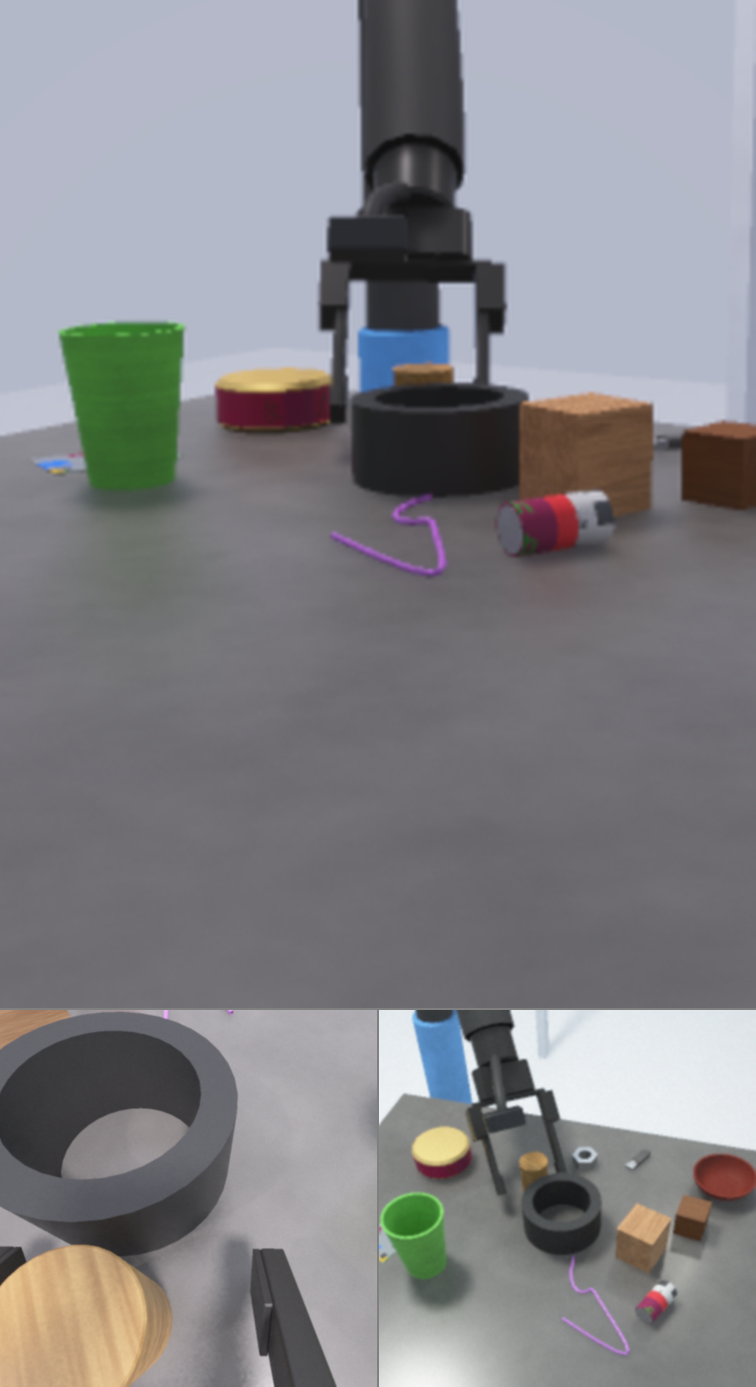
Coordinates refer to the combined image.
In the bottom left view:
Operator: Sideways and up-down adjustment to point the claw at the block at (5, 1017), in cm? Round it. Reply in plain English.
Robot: You point straight at the block at (5, 1017) after moving 8 cm left and 9 cm up.
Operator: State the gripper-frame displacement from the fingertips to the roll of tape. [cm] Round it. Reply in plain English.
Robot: Getting the fingertips onto the roll of tape requires moving 4 cm left, 6 cm up and 7 cm forward.
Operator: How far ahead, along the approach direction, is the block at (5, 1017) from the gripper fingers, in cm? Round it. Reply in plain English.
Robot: In the gripper's forward direction, the gap from the tips to the block at (5, 1017) measures 8 cm.
